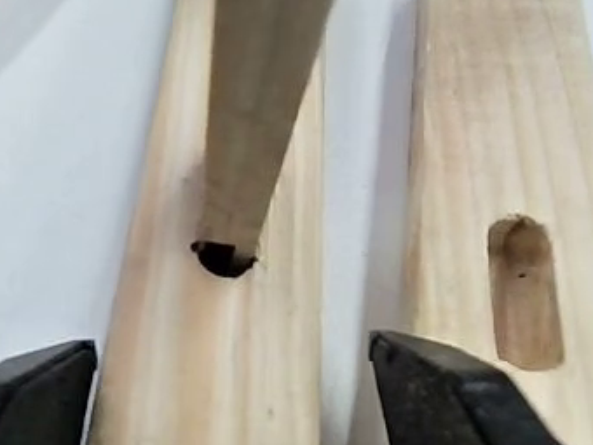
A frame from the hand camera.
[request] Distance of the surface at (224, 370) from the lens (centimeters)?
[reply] 8.9 centimeters
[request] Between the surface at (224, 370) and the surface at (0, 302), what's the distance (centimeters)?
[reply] 6.1 centimeters
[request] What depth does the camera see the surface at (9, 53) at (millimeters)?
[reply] 160 millimeters
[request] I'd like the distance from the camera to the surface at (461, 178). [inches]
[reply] 4.9 inches
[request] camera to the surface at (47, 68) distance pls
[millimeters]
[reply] 158 millimeters
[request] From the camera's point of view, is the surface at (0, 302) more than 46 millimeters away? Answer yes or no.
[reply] yes
